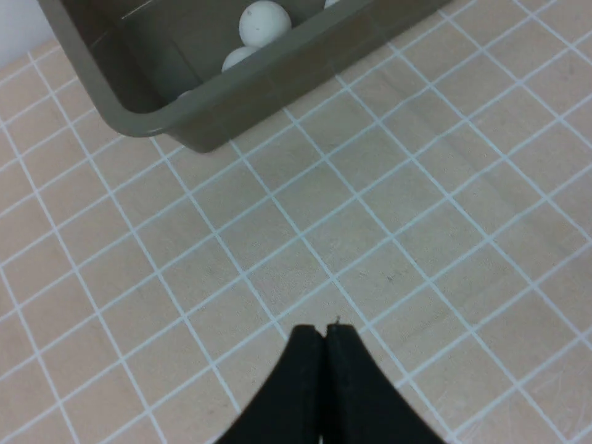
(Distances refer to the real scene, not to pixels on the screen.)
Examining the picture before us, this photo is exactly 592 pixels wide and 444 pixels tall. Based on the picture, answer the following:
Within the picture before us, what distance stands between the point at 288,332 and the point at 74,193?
19.7cm

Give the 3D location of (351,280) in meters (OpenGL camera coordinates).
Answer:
(0.036, -0.038, -0.354)

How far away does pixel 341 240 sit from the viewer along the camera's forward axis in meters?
0.366

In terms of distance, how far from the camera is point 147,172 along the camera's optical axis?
0.415 m

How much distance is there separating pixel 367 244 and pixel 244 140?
0.123 m

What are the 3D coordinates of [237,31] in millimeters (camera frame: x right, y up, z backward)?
(-46, 152, -449)

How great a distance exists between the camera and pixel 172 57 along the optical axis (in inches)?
17.68

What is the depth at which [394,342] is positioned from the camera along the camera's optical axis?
1.092ft

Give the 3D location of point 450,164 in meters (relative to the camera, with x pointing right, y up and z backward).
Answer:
(0.104, 0.038, -0.372)

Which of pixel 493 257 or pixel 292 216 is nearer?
pixel 493 257

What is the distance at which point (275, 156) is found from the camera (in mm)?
401

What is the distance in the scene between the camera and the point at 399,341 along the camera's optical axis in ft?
1.092

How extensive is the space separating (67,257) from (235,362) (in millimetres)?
148

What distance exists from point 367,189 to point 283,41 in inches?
4.39

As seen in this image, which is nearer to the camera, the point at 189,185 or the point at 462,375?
the point at 462,375

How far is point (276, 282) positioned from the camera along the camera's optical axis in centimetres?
36.3

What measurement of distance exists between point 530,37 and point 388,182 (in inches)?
6.00

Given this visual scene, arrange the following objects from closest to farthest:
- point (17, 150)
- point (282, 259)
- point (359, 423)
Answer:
point (359, 423)
point (282, 259)
point (17, 150)

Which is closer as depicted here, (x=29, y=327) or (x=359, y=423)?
(x=359, y=423)

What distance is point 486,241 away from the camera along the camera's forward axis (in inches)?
13.64

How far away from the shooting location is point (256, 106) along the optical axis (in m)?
0.385

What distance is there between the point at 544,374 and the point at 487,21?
0.838 feet

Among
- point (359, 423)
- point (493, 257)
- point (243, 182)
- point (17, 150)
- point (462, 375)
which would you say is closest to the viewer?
point (359, 423)
